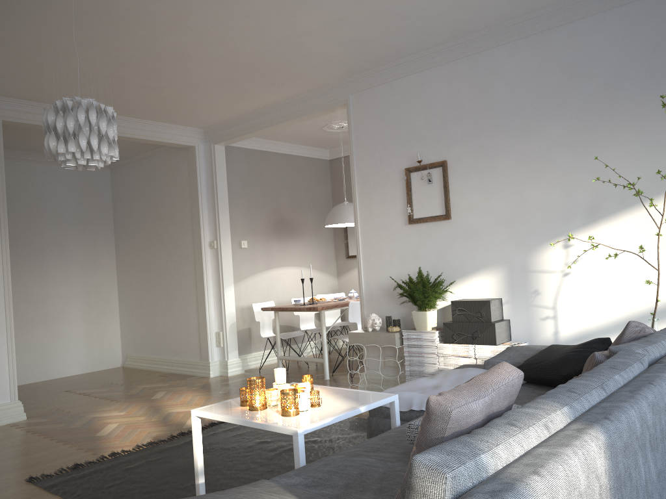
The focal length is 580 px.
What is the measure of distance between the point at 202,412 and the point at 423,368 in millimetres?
2234

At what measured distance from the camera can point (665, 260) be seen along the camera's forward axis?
356 cm

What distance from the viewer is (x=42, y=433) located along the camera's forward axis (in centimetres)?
445

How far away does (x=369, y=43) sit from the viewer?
14.2 feet

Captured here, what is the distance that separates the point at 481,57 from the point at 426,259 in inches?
63.1

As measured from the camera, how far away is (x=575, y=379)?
5.80ft

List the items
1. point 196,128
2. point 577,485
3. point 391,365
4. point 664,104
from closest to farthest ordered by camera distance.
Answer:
point 577,485 < point 664,104 < point 391,365 < point 196,128

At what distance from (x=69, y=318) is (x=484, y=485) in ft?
23.6

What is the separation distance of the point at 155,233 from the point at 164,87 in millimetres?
2568

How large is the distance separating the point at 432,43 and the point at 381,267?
1858mm

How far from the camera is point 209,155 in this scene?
21.6 ft

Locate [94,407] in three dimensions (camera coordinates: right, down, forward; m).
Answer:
(-2.19, 1.37, 5.31)

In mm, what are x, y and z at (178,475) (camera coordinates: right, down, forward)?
(-878, 1236, 3277)

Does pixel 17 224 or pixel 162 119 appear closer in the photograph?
pixel 162 119

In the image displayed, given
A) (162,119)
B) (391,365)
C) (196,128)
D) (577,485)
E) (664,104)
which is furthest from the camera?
(196,128)

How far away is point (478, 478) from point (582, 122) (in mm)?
3350

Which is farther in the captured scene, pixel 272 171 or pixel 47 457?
pixel 272 171

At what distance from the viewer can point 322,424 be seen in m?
2.34

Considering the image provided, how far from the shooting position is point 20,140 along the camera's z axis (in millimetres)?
6436

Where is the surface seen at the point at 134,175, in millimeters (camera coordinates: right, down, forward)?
(-2547, -1075, 7416)

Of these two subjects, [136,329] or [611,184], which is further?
[136,329]

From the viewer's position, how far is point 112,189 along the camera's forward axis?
25.6 feet

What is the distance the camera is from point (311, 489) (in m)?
1.85
